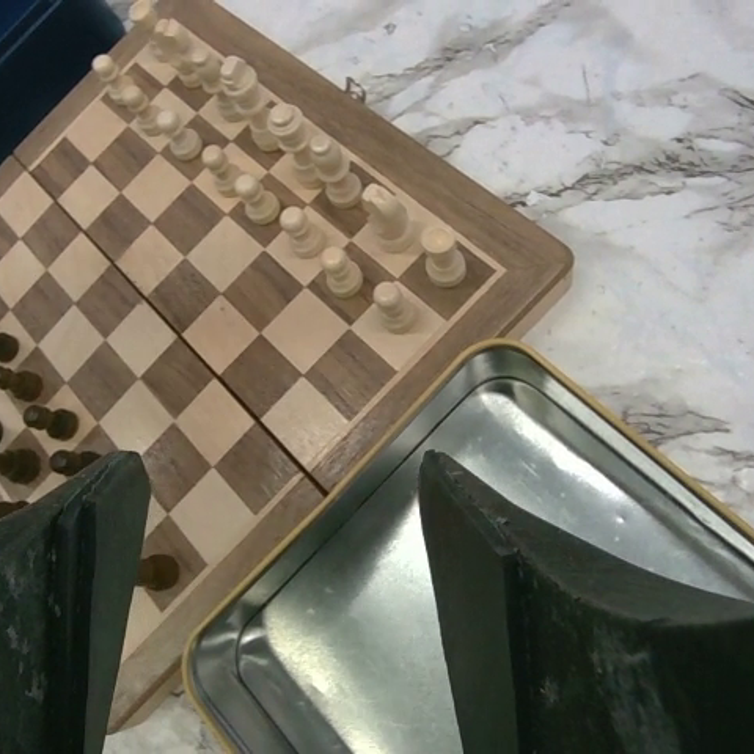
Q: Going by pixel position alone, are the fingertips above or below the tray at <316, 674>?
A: above
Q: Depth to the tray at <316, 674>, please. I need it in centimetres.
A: 29.0 centimetres
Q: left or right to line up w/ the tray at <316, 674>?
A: right
